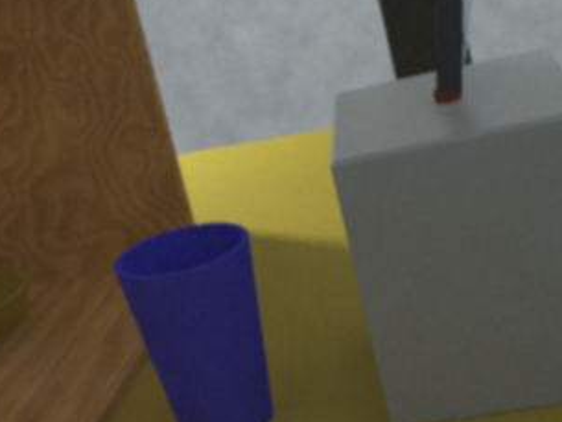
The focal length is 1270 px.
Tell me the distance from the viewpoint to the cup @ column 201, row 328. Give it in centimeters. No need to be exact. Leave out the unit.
58
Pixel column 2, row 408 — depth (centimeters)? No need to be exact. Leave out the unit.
68
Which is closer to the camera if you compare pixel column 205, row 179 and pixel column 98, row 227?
pixel column 98, row 227
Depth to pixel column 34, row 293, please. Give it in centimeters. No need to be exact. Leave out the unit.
84
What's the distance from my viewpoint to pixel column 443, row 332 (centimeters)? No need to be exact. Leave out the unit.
57
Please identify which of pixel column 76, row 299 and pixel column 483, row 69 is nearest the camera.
pixel column 483, row 69
